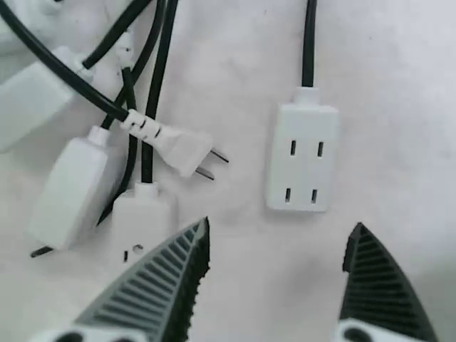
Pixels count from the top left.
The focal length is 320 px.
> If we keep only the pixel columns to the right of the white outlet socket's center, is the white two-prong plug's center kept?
no
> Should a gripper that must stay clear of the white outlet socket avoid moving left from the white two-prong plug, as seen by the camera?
no
